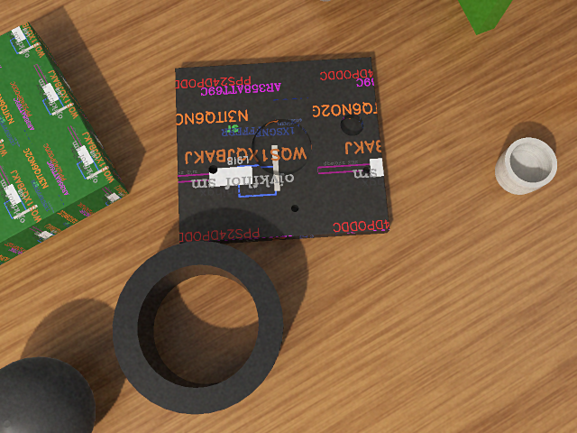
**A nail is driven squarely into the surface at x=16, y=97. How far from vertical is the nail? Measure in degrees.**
0

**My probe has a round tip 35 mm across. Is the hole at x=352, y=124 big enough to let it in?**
no

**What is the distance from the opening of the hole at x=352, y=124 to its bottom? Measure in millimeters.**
7

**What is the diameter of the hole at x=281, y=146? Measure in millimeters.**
44

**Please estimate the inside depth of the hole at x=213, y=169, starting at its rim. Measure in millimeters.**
11

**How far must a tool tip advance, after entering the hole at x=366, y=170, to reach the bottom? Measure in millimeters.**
6

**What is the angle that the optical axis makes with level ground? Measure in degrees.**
77

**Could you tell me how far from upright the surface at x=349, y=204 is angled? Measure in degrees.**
90

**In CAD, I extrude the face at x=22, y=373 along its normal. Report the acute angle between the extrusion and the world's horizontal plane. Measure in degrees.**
41

